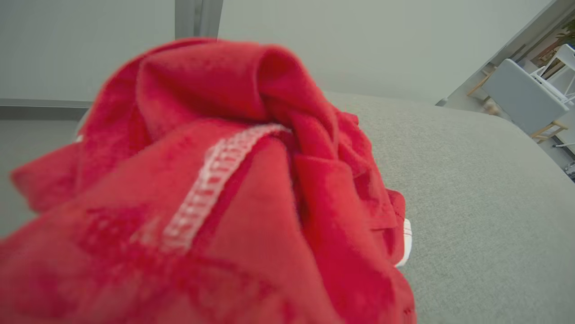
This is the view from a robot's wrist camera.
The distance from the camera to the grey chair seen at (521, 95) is 58 inches.
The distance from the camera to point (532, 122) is 58 inches.
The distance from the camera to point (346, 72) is 24 inches.
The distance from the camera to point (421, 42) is 23 inches.
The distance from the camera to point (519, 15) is 23 inches.
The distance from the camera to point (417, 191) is 9 inches.
